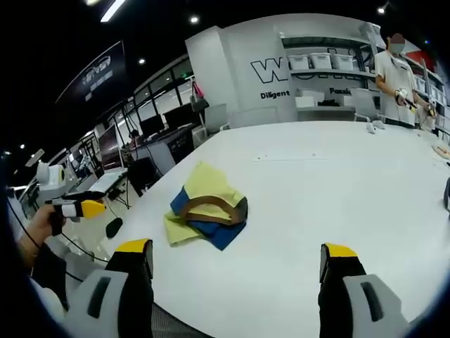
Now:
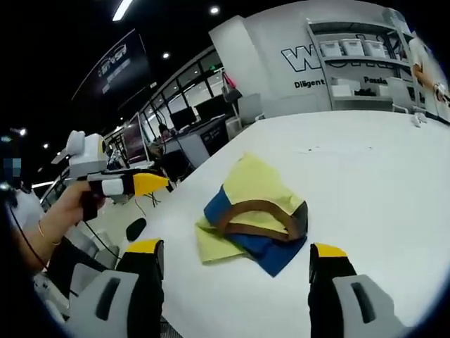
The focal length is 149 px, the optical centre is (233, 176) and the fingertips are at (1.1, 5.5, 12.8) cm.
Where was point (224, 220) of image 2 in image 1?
[184, 211]
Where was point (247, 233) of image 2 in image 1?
[201, 220]
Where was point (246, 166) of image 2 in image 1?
[201, 172]
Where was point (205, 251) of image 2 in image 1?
[172, 235]
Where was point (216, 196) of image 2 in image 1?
[179, 193]
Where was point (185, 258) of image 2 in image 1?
[157, 242]
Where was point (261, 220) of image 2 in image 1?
[212, 211]
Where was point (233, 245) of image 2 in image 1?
[192, 229]
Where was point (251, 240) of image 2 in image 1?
[204, 225]
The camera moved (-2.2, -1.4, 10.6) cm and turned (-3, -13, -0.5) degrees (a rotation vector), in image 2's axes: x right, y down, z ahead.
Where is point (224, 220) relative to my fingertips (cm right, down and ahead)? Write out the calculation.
In image 1: (184, 211)
Lens distortion: small
Corrected for the turn = (184, 211) rotated by (3, 13, 0.5) degrees = (219, 201)
Shift in y = 201 − 220 = -19 px
Pixels from centre = 201 − 176 = 25 px
Depth = (focal length × move down − pixels from centre × move ahead) ÷ shift = (149 × (-1.4) − 25 × 10.6) ÷ (-19) = (-208.6 − 265) ÷ (-19) = -473.6 ÷ (-19) = 24.9 cm
Right of the camera ≈ -1.6 cm
Down from the camera ≈ 7.6 cm
From the fingertips = (right, down, depth) − fingertips = (-1.6, 7.6, 24.9) − (1.1, 5.5, 12.8) = (-2.7, 2.1, 12.1) cm
If I closed now, would that point be between the fingertips? no
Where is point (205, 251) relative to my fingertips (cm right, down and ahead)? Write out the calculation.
In image 1: (172, 235)
Lens distortion: noticeable, but triangulation still works here
Corrected for the turn = (172, 235) rotated by (3, 13, 0.5) degrees = (209, 222)
Shift in y = 222 − 251 = -29 px
Pixels from centre = 222 − 176 = 46 px
Depth = (focal length × move down − pixels from centre × move ahead) ÷ shift = (149 × (-1.4) − 46 × 10.6) ÷ (-29) = (-208.6 − 487.6) ÷ (-29) = -696.2 ÷ (-29) = 24.0 cm
Right of the camera ≈ -4.9 cm
Down from the camera ≈ 13.4 cm
From the fingertips = (right, down, depth) − fingertips = (-4.9, 13.4, 24.0) − (1.1, 5.5, 12.8) = (-6.0, 7.9, 11.2) cm
If I closed now, would that point be between the fingertips? no
